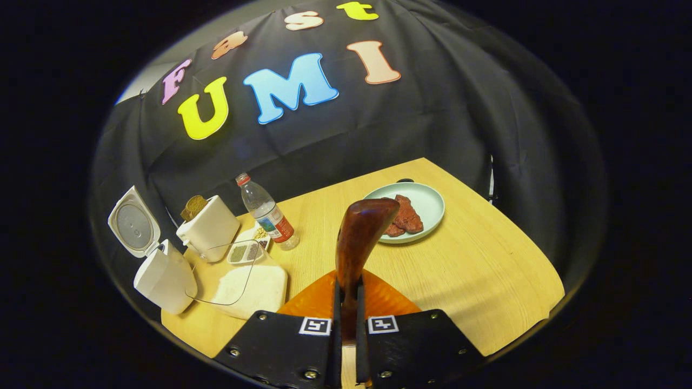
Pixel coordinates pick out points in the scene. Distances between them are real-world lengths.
> How far off is point (424, 146) from point (310, 180)? Answer in a sentence.
My estimate is 52.7 cm.
> Determine whether point (482, 160) is positioned at a distance of less than 36 cm from the camera. Return a boolean.
False
> Let me check the distance from point (482, 160) to point (469, 191). Tell me briefly.
Around 38.9 cm, point to point.
> How far from point (326, 155) is point (201, 158)? Tell me briefly.
Somewhere around 62.9 cm.
> If I'm looking through this camera, how far away is point (469, 191)? Tell me briefly.
Roughly 34.3 cm from the viewpoint.
